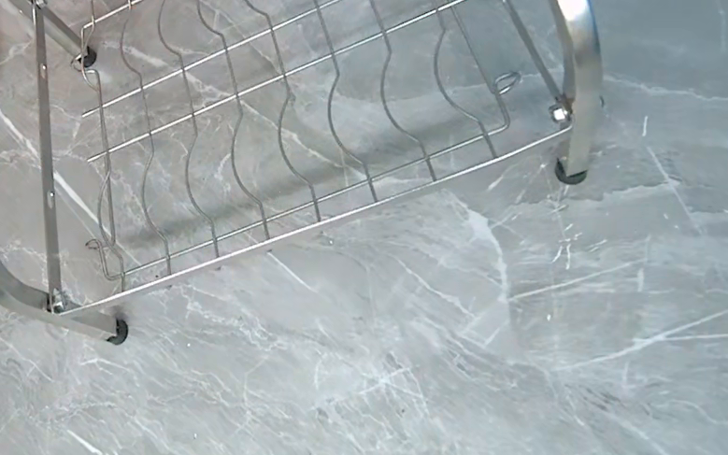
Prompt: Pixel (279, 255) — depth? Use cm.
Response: 42.5 centimetres

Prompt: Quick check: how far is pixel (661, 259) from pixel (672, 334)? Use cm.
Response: 3.6 centimetres

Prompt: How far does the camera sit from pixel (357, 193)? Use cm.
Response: 42.7 centimetres

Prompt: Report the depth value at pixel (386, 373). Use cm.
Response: 39.6 centimetres

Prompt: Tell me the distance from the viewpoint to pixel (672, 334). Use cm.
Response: 37.8 centimetres

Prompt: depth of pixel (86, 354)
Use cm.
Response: 43.1 centimetres

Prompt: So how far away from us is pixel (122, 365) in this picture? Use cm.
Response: 42.5 centimetres

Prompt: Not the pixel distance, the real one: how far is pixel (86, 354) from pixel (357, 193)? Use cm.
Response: 21.9 centimetres

